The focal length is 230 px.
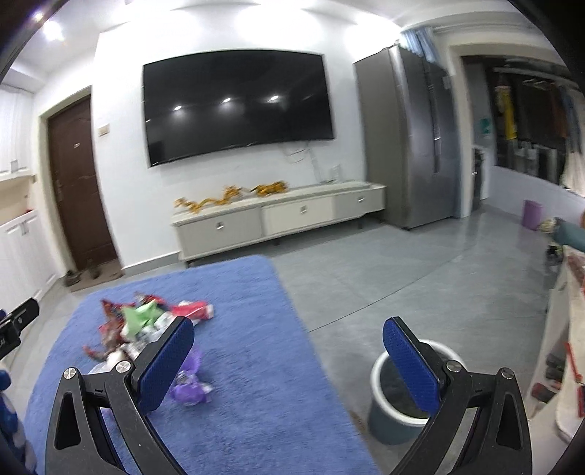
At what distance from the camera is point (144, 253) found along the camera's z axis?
158.9 centimetres

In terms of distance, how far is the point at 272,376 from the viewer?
262 mm

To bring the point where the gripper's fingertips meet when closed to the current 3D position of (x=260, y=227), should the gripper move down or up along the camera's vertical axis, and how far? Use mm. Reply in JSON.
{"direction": "up", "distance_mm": 228}

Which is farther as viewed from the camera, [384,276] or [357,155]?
[357,155]

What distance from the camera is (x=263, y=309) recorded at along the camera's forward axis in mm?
389

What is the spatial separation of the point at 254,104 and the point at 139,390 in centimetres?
185.1

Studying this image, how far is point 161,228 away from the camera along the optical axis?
5.188ft

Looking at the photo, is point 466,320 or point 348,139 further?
point 348,139

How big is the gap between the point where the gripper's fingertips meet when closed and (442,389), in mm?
92

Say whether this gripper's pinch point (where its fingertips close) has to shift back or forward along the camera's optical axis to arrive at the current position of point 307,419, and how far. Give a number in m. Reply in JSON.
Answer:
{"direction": "forward", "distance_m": 0.072}

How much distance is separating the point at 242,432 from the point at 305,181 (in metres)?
1.941

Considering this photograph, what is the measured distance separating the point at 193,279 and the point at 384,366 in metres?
0.512

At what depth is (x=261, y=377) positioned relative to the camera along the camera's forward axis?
0.863 ft

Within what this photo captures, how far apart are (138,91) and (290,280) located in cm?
182.8

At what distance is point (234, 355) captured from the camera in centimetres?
29.9

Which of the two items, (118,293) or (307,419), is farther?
(118,293)

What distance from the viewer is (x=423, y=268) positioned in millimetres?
1230

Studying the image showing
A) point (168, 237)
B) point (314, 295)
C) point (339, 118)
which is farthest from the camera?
point (339, 118)

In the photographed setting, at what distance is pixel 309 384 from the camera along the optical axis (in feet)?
0.803

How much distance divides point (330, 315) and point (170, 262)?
4.546ft

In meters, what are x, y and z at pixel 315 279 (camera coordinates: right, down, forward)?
(0.155, 0.148, 1.287)

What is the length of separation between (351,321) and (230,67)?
190.6cm

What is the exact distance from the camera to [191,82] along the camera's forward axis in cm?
118.0

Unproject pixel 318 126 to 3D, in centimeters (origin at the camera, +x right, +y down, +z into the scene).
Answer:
(25.4, -110.2, 170.1)

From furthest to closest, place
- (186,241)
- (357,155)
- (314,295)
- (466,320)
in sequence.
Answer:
(357,155) > (186,241) > (314,295) > (466,320)

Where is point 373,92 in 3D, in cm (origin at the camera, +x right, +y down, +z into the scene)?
(77.8, -149.0, 156.8)

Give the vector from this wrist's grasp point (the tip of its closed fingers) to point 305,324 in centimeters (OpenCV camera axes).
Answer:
(7.6, 28.0, 84.4)
